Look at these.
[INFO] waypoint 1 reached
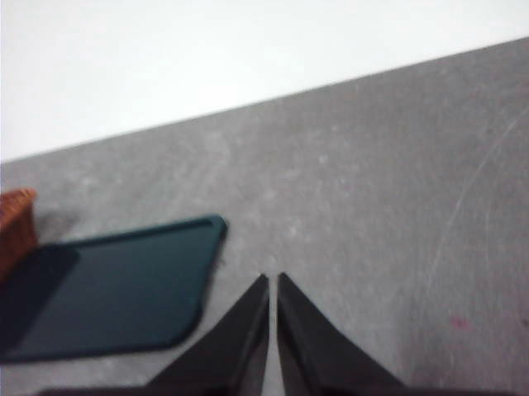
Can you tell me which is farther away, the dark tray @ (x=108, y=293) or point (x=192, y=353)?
dark tray @ (x=108, y=293)

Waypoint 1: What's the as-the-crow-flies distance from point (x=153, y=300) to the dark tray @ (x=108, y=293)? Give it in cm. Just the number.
6.0

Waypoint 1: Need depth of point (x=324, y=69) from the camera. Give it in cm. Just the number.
66.2

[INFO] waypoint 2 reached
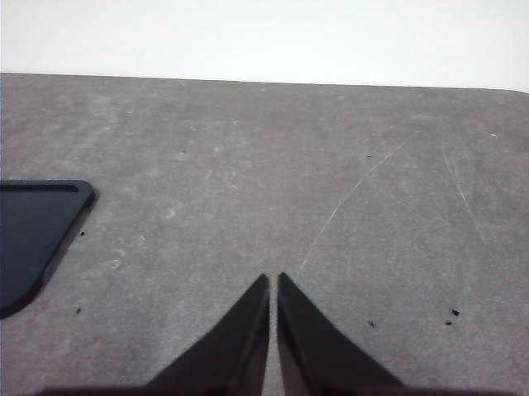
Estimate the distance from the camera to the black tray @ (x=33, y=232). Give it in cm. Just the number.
31.0

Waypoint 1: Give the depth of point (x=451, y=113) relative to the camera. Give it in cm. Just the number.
47.1

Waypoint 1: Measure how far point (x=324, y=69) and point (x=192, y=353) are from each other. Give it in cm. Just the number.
64.9

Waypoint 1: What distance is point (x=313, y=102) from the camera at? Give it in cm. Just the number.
63.1

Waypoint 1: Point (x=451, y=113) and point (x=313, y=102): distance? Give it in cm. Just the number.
22.8

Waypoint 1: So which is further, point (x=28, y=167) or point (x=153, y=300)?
point (x=28, y=167)

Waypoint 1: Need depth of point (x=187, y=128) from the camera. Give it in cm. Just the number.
70.8

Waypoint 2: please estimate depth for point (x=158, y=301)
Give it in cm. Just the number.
26.1

